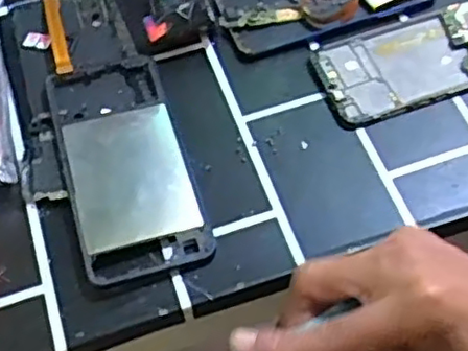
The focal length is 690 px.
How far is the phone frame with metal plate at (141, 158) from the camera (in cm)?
42.8
